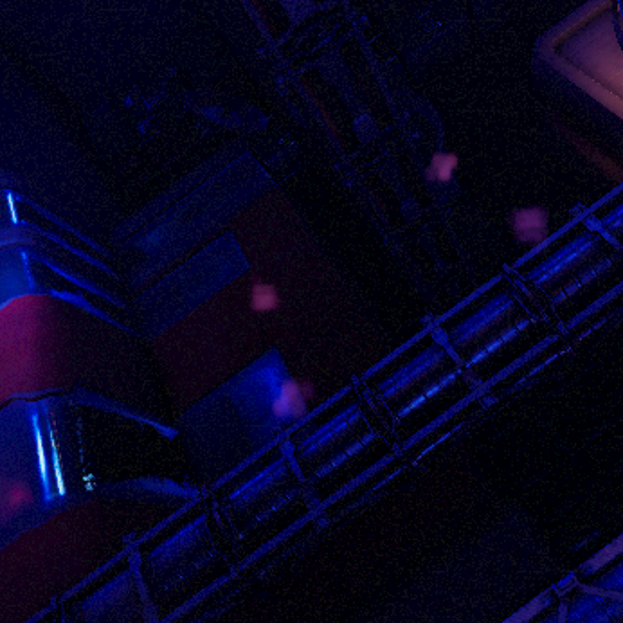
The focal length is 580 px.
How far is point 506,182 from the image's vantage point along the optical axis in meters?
48.6

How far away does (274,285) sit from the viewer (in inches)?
1217

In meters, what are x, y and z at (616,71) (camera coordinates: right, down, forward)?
(13.71, -10.81, 23.61)

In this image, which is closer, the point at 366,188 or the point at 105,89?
the point at 366,188

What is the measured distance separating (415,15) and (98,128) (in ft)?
110

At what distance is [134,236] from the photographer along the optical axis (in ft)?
124

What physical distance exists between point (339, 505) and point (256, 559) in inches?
93.6

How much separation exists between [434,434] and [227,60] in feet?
164

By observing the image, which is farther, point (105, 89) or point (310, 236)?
point (105, 89)

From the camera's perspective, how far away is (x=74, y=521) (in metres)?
21.1

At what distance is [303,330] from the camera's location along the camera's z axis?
29.0 m

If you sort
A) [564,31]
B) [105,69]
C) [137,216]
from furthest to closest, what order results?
[105,69], [137,216], [564,31]

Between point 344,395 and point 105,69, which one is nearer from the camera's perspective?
point 344,395

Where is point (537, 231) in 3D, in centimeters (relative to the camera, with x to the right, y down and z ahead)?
(1609, -575, 3882)

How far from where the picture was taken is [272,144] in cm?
5580

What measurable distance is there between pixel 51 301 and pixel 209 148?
107 feet

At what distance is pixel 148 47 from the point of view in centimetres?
6075

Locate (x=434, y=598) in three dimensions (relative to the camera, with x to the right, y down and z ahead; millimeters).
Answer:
(4572, 10225, 21229)

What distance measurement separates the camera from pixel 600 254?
1420 cm

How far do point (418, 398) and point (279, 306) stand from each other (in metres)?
15.9

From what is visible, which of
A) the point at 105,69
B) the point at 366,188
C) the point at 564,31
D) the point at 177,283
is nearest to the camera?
the point at 366,188

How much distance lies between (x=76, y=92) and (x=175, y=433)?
46.2 metres

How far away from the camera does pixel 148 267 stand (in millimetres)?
35854
